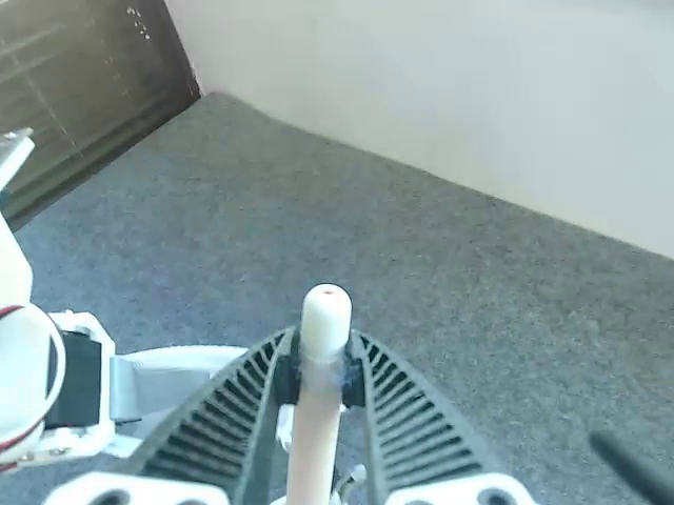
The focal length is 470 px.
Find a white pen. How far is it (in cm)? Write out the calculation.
Position in the image: (318, 388)
Endpoints: (299, 393), (341, 398)
Apparent span = √((341 - 299)² + (398 - 393)²) = 42 px
True span ≈ 1.1 cm
Distance from the camera = focal length · true span / apparent span = 470 · 1.1 / 42 = 12.3 cm
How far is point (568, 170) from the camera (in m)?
0.439
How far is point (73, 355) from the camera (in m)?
0.165
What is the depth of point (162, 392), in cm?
20.2
